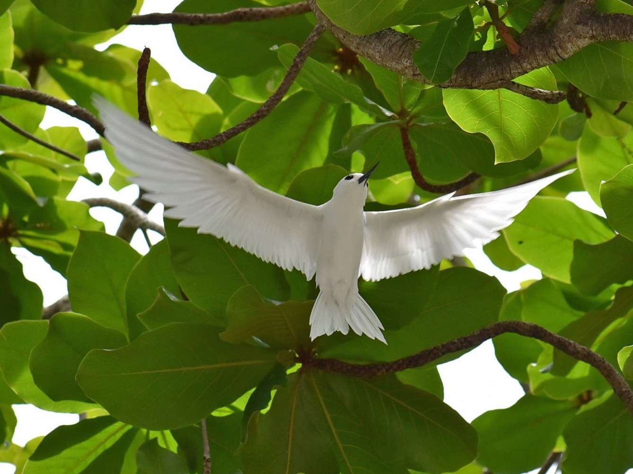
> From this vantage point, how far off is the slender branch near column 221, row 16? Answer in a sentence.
The slender branch near column 221, row 16 lies at roughly 1.9 m from the camera.
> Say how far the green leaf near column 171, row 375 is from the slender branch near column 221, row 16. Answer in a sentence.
Going straight from the green leaf near column 171, row 375 to the slender branch near column 221, row 16 covers 0.6 m.
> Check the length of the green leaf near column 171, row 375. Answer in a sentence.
The true length of the green leaf near column 171, row 375, not its pixel size, is 0.3 m.
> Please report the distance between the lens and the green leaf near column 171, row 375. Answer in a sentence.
The picture puts the green leaf near column 171, row 375 at a depth of 1.7 m.
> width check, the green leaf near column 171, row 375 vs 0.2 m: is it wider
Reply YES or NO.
NO
